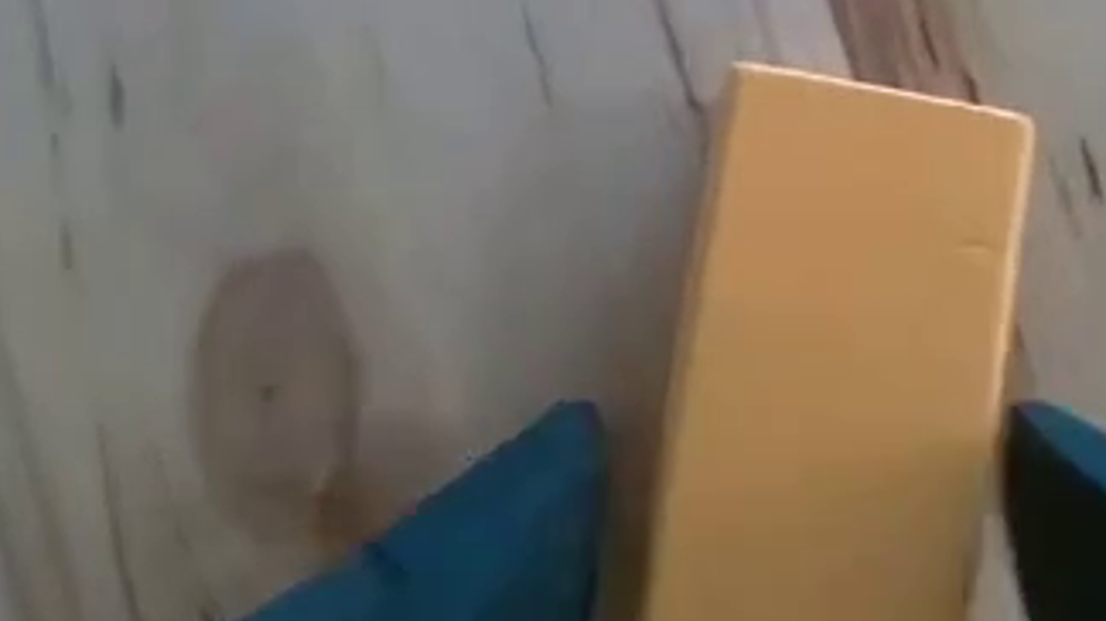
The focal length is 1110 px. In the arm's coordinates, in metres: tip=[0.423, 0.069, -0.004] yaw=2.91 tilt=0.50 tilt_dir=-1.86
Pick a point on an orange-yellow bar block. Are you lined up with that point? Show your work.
Orange-yellow bar block: pixel (831, 462)
Going straight down, the gripper lands at: (816, 448)
Offset right in the picture ≈ 0.000 m
Offset up in the picture ≈ -0.001 m
Picture right, in the arm's axes = (cos(yaw), sin(yaw)) = (cos(2.91), sin(2.91)) = (-0.973, 0.230)
Picture up, in the arm's axes = (-sin(yaw), cos(yaw)) = (-0.230, -0.973)
Move = offset right × picture right + offset up × picture up = 0.000 × (-0.973, 0.230) + (-0.001) × (-0.230, -0.973) = (0.000, 0.001) m
New position = tip + move = (0.423, 0.069) + (0.000, 0.001) = (0.423, 0.070) m
Length of the move = √(0.000² + 0.001²) = 0.001 m
Lined up (within 0.02 m)? 0.001 < 0.02, so yes
